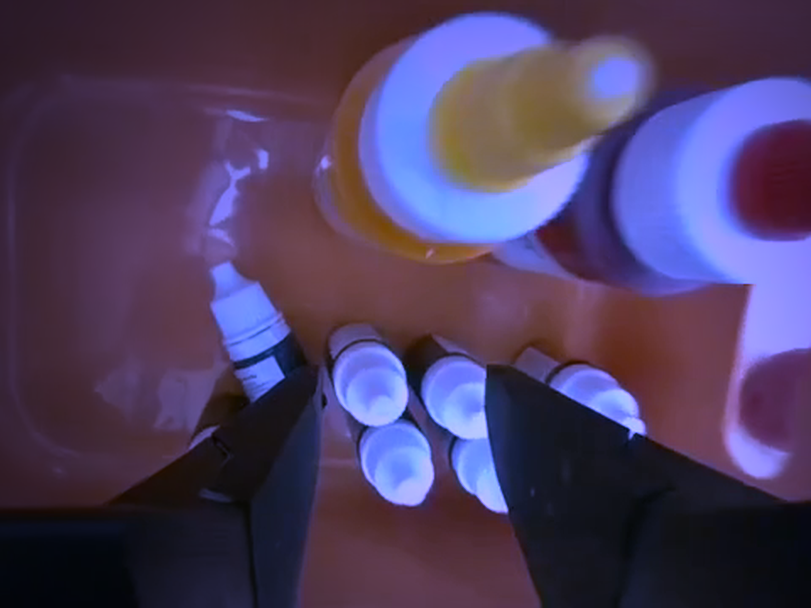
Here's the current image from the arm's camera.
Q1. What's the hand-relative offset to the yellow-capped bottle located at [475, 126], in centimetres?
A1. right by 0.1, up by 5.3, back by 3.8

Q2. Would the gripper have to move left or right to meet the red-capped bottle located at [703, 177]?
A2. right

